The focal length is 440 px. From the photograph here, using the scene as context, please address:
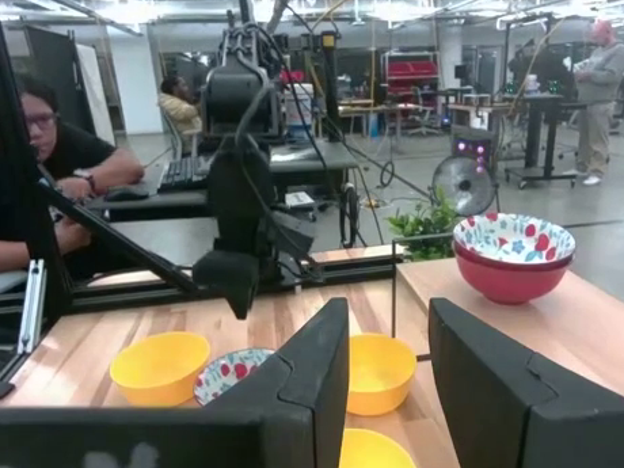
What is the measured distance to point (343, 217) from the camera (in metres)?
1.771

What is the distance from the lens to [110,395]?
0.576m

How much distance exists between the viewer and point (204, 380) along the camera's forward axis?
1.697 feet

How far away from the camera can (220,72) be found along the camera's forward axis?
0.479 m

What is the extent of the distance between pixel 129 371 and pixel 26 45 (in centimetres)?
393.7

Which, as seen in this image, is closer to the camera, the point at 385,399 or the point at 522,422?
the point at 522,422

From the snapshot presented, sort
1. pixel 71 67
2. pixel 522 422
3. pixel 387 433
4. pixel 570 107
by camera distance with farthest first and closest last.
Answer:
pixel 570 107 → pixel 71 67 → pixel 387 433 → pixel 522 422

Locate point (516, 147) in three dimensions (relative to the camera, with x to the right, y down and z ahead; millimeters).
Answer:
(2271, -965, 4739)

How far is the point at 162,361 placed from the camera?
0.600 metres

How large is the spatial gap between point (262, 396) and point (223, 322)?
2.296 ft

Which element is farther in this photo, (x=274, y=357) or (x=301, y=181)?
(x=301, y=181)

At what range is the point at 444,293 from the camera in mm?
471

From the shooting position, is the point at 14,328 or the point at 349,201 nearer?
the point at 14,328

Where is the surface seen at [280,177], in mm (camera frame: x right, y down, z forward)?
(-90, -166, 1302)

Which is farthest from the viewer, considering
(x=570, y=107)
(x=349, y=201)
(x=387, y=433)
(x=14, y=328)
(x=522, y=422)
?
(x=570, y=107)

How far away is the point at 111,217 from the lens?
49.63 inches

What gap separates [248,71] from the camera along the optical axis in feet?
1.622

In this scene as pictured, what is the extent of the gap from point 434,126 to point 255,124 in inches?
189.31

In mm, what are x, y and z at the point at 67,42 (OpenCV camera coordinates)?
(-1956, -1536, 3684)

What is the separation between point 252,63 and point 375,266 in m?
0.485

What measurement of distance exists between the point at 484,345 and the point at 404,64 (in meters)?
5.092

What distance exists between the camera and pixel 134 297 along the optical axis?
80.7 centimetres

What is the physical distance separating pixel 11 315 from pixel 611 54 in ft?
16.900
